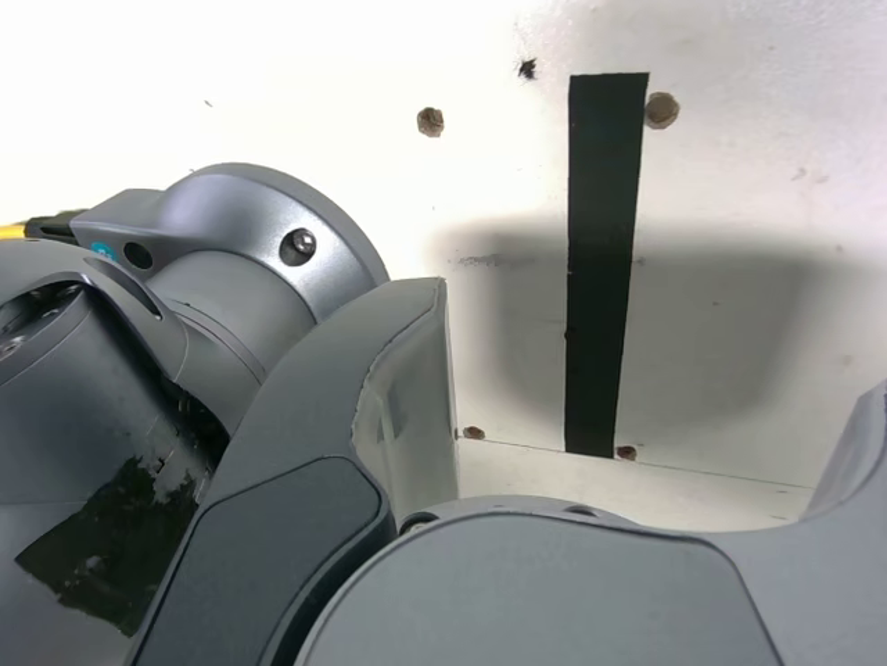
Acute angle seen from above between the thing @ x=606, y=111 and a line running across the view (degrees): 83
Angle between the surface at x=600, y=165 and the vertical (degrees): 89
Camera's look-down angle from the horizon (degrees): 49
